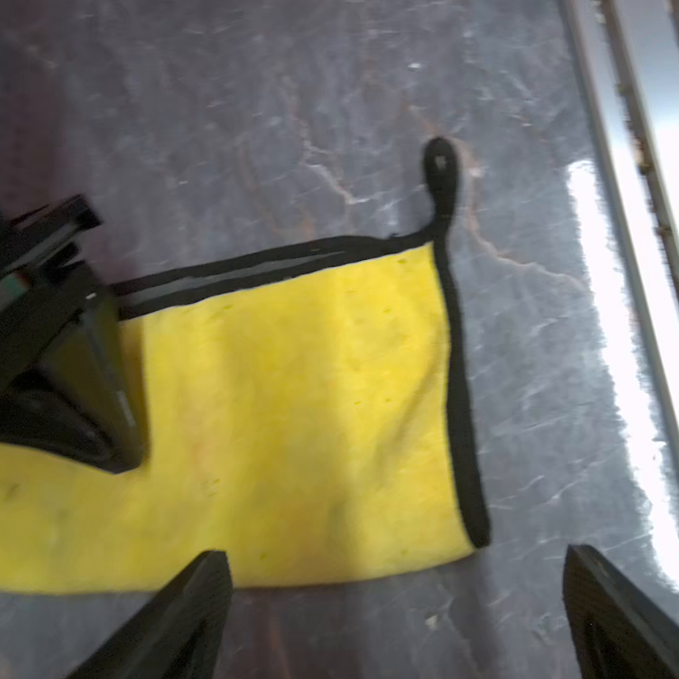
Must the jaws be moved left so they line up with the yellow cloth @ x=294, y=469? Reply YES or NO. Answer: YES
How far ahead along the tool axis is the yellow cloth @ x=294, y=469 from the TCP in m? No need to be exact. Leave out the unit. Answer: 0.08
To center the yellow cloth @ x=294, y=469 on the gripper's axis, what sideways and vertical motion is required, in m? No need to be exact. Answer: left 0.05 and down 0.05
